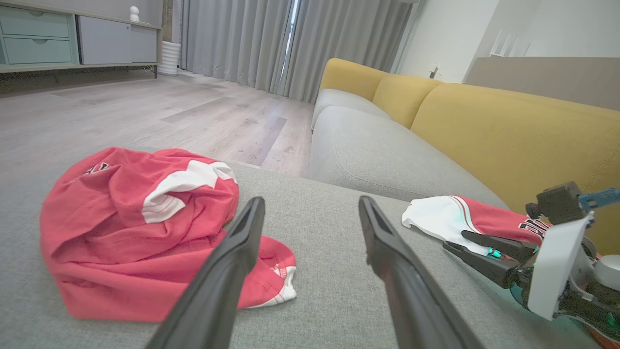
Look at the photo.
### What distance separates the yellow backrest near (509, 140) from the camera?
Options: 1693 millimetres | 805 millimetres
805 millimetres

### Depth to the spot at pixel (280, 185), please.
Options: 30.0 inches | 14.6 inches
14.6 inches

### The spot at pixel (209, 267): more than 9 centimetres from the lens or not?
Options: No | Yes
No

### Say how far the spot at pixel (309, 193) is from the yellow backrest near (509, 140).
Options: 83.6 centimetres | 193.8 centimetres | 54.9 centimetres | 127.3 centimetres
83.6 centimetres

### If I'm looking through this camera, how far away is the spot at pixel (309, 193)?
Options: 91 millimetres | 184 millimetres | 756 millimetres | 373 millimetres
373 millimetres

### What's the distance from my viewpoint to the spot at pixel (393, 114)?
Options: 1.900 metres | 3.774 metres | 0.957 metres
1.900 metres

